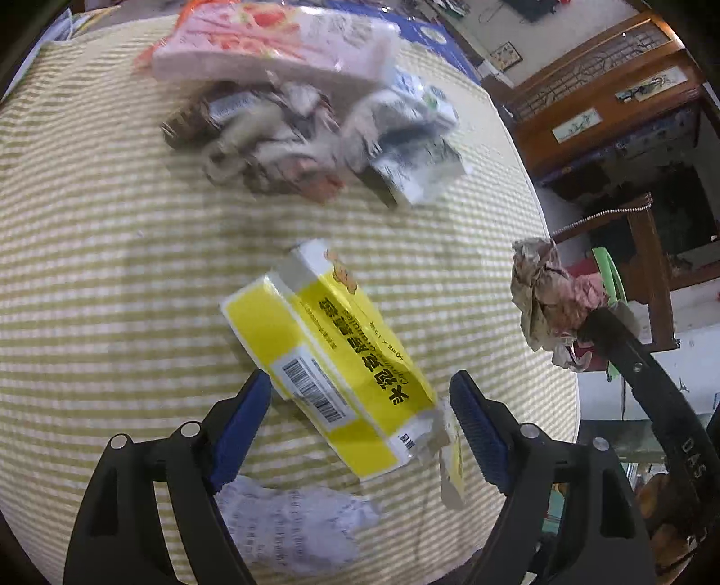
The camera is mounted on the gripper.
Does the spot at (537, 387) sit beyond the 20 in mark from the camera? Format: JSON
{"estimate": false}
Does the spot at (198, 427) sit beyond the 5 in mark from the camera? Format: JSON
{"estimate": false}
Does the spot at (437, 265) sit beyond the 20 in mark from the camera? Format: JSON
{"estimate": false}
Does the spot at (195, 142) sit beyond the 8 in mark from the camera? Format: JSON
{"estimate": false}
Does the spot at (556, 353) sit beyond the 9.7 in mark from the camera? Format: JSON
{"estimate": false}
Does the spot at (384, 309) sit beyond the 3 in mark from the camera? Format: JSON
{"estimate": true}
